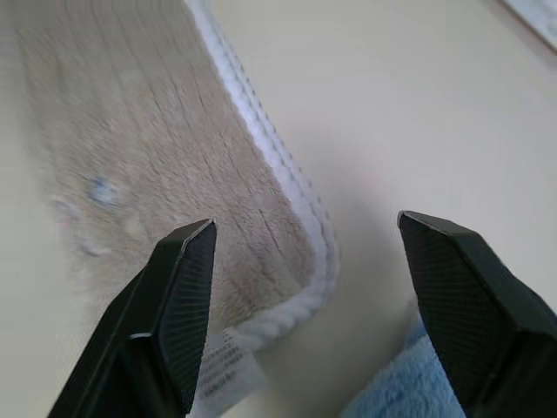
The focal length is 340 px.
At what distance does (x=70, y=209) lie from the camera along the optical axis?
0.139 meters

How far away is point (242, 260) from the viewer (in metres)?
0.133

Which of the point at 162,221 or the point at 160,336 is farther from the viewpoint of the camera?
the point at 162,221

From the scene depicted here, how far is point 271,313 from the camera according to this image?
12.6cm

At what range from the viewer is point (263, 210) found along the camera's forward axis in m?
0.144

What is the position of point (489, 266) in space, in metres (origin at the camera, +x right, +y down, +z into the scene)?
(0.042, 0.011, 0.066)

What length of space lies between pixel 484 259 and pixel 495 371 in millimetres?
20

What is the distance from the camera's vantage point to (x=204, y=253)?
0.086 metres

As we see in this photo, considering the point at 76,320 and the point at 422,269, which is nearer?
the point at 422,269

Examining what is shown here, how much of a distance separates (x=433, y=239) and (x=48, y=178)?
0.148 metres

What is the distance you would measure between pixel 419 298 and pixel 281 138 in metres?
0.101

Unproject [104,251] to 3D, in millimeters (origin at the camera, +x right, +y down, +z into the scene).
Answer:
(-66, 17, 133)

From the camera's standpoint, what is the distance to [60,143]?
5.92 inches

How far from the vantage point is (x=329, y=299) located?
134mm

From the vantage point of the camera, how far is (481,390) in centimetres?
6.4

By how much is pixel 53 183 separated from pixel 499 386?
0.530 feet

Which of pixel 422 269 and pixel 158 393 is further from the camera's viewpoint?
pixel 422 269

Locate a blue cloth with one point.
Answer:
(400, 392)
